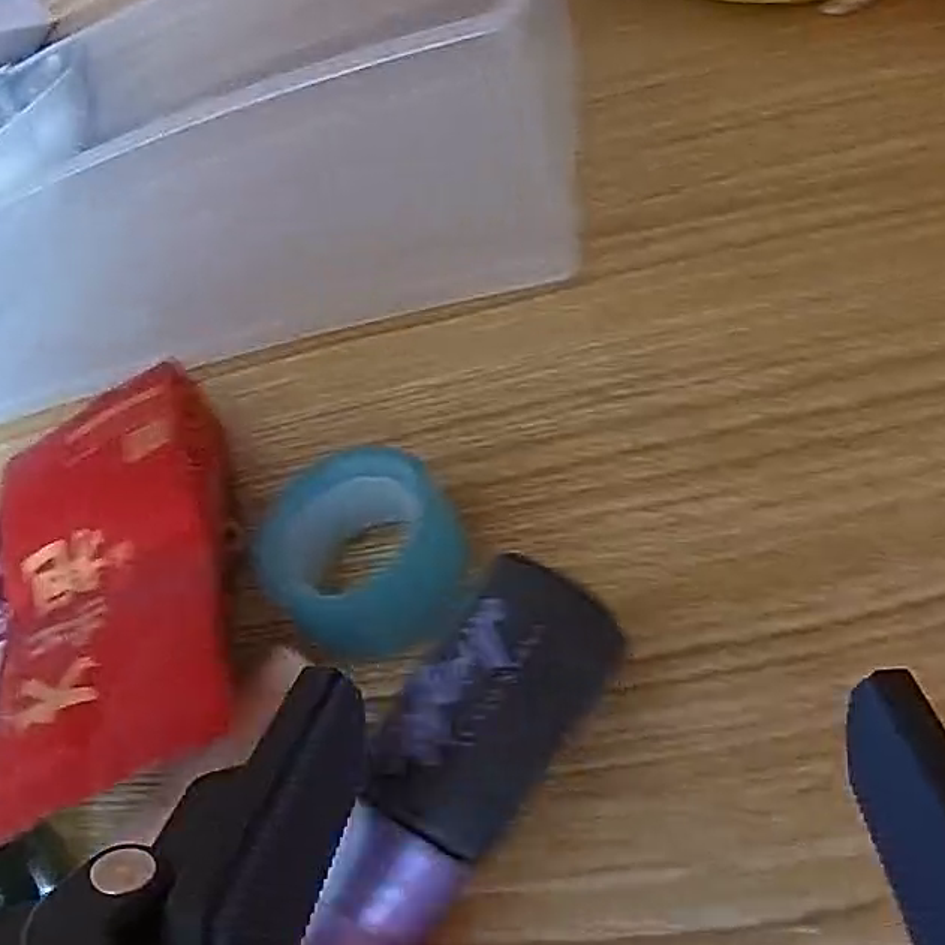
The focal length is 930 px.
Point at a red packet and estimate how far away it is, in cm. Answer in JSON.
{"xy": [113, 515], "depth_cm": 17.6}
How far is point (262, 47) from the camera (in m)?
0.318
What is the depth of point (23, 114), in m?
0.329
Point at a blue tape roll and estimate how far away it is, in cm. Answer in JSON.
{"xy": [405, 604], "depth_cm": 16.1}
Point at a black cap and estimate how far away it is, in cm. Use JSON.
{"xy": [479, 719], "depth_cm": 12.0}
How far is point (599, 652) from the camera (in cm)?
12.6
